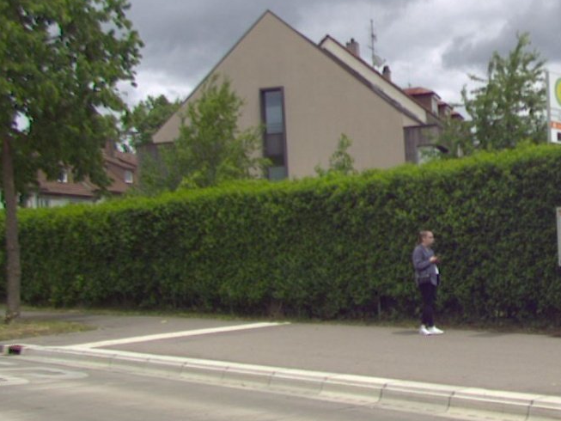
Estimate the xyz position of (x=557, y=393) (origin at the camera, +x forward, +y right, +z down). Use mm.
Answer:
(8039, 2700, 1741)

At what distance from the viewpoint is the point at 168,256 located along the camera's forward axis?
2250 cm

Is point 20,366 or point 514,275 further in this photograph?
point 20,366

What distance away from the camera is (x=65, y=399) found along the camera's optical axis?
408 inches

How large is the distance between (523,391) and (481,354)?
3064mm

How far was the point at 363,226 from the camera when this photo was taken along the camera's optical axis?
658 inches

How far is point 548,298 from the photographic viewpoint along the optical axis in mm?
13275

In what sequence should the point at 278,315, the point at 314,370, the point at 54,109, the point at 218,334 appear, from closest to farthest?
the point at 314,370, the point at 218,334, the point at 278,315, the point at 54,109

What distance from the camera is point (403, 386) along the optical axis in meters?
9.19

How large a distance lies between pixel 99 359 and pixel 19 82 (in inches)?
368

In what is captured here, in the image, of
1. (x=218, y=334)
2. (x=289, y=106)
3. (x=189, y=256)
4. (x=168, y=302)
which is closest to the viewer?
(x=218, y=334)

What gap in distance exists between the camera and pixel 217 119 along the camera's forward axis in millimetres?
30417

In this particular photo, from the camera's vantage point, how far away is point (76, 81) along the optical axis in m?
20.0

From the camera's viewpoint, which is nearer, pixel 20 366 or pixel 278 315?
pixel 20 366

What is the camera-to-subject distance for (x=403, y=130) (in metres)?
37.4

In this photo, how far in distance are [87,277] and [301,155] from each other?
1530 centimetres

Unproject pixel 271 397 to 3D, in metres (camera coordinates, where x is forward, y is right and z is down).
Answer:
(10.01, -0.08, 2.09)

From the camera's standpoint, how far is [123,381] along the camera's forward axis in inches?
483

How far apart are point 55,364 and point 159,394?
4.73 m

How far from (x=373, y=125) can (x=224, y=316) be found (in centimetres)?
1913

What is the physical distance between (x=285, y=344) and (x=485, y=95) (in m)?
15.9

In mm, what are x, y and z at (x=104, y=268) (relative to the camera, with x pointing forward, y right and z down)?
(25076, -4682, 1583)

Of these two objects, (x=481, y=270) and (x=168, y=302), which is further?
(x=168, y=302)
